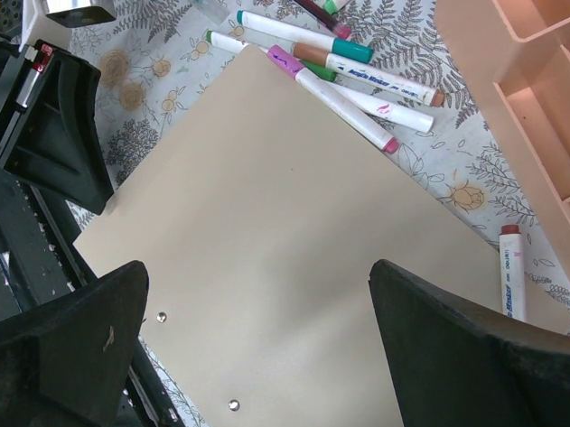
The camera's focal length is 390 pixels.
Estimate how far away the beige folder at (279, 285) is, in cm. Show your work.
Actual span ≈ 23.2 cm
Endpoints: (187, 393), (388, 160)
Apparent span = √((388 - 187)² + (393 - 160)²) = 308 px
Depth = focal length × actual span / apparent span = 390 × 23.2 / 308 = 29.4 cm
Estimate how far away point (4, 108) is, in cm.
28.2
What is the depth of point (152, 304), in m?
0.316
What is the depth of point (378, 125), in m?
0.289
